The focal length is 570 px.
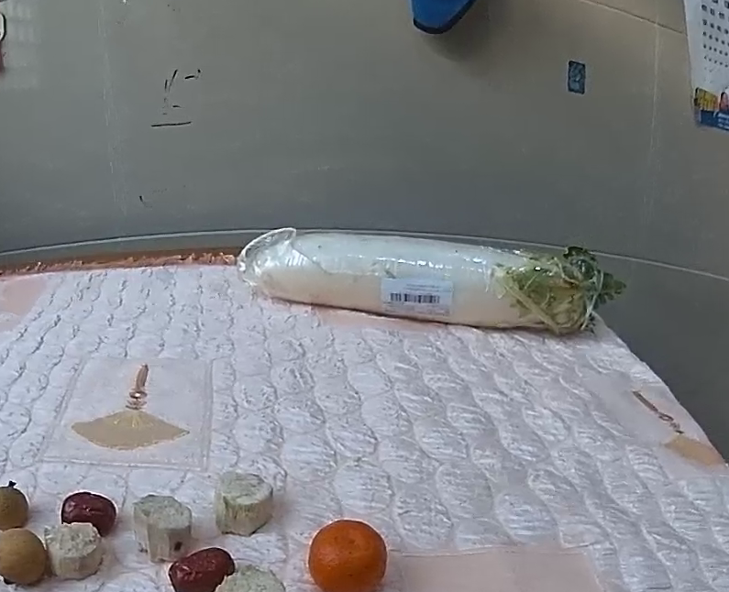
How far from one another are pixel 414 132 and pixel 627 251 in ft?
1.277

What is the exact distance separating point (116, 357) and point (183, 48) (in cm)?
48.0

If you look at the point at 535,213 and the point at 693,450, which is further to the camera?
the point at 535,213

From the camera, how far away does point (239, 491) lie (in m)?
0.254

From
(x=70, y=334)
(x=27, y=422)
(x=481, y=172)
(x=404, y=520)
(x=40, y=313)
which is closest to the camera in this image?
(x=404, y=520)

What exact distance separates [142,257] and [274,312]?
24.7 centimetres

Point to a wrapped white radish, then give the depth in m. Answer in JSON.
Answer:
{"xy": [397, 284], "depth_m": 0.476}

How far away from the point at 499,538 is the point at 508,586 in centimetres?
3.3

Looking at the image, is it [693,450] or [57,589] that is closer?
[57,589]

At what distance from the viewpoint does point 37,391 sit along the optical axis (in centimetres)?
35.4

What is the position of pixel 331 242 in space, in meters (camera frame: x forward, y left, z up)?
(0.493, 0.027, 0.047)

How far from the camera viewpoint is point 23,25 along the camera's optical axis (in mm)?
631

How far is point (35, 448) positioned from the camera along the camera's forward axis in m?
0.292

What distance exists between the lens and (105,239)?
2.478ft

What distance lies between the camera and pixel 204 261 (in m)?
0.622

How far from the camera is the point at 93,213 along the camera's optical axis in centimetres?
74.2

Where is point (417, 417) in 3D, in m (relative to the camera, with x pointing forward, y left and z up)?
(0.360, -0.035, -0.077)

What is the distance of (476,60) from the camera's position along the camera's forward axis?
741mm
